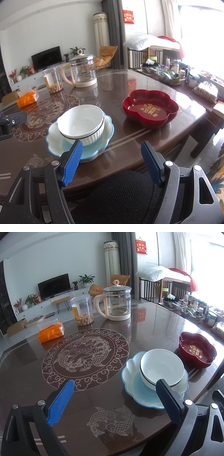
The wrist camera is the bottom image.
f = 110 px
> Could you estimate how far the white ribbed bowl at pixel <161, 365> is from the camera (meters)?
Looks like 0.247 m.
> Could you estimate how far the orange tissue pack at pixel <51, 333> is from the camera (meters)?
Looks like 0.486 m.
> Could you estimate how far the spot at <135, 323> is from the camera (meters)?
Looks like 0.556 m.
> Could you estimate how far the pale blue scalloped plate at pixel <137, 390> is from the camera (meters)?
Looks like 0.241 m.
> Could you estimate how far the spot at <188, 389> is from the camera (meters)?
Looks like 0.237 m.
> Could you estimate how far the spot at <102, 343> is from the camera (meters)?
Looks like 0.440 m.
